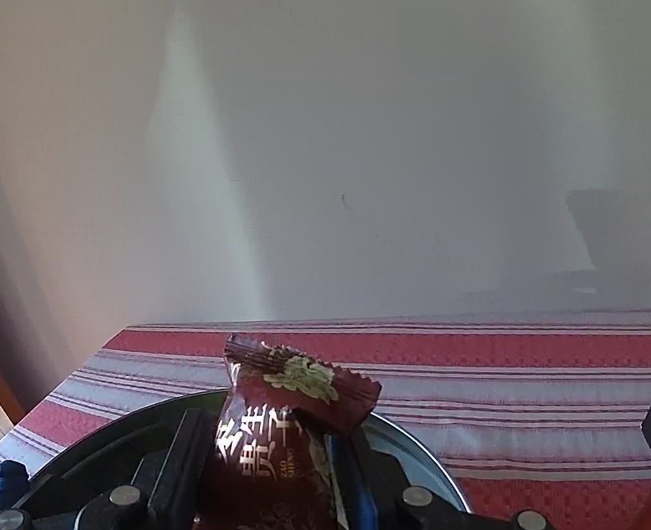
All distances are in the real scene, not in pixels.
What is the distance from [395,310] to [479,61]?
0.900 feet

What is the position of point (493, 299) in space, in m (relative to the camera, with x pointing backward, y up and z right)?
(-0.396, -0.032, 0.179)

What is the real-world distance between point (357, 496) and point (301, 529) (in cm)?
1.7

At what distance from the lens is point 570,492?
180 mm

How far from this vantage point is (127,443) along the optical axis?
8.90 inches

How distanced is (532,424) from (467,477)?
0.222 feet

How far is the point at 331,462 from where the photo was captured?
0.094 metres

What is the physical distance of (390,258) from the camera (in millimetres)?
414

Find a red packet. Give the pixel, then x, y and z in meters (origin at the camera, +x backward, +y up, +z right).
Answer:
(276, 474), at (-0.085, -0.050, -0.011)

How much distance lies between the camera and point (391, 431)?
196mm

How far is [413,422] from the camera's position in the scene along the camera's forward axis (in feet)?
0.901

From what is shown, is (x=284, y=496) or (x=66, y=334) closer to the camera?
(x=284, y=496)

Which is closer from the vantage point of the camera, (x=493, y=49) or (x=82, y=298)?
(x=493, y=49)

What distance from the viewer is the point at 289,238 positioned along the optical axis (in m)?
0.437

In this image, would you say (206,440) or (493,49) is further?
(493,49)

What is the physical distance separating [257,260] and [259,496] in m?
0.385

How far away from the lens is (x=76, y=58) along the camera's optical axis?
1.324 ft

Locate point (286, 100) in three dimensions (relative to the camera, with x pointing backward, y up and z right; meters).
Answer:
(-0.375, 0.165, -0.034)
